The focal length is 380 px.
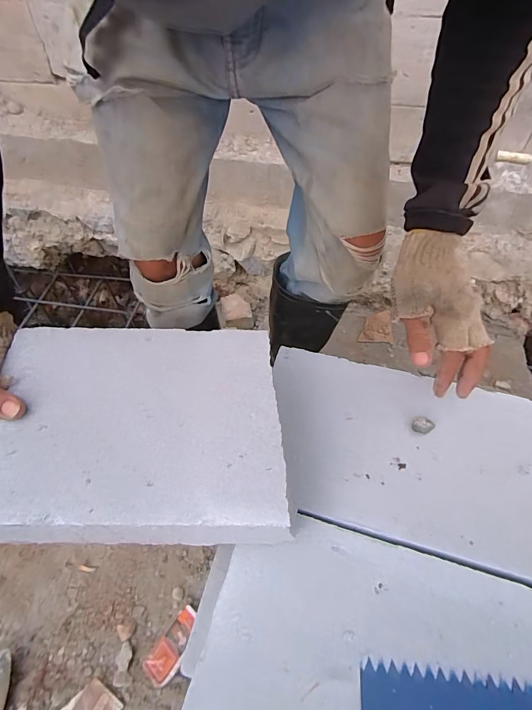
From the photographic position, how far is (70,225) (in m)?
1.37

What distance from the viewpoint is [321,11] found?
394mm

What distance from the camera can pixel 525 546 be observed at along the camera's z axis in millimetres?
374

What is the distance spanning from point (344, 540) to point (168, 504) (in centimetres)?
18.8

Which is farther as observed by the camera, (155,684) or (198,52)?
(155,684)

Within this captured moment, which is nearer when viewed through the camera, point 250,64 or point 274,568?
point 274,568

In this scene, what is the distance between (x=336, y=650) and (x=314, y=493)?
0.14 meters

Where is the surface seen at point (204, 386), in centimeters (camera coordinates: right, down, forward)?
(-6.1, 3.2, 37.7)

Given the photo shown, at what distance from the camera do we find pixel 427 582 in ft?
1.19

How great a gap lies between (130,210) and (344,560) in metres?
0.47

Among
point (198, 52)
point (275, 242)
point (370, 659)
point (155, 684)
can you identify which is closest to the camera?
point (370, 659)

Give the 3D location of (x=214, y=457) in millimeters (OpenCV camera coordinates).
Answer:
(-46, 91, 336)

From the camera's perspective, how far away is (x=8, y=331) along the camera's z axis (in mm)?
401

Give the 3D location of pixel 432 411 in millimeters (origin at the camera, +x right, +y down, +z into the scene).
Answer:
(197, 67, 445)

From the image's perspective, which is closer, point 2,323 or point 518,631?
point 518,631

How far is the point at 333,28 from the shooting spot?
0.40 m

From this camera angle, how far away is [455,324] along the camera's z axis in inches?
14.34

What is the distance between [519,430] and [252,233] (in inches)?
42.44

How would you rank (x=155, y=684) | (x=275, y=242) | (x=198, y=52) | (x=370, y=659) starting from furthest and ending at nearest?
(x=275, y=242), (x=155, y=684), (x=198, y=52), (x=370, y=659)

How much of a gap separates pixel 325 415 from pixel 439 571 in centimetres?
19.1

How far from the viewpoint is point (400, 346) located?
1375 millimetres

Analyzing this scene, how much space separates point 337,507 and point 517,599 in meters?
0.18

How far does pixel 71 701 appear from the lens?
0.63 meters
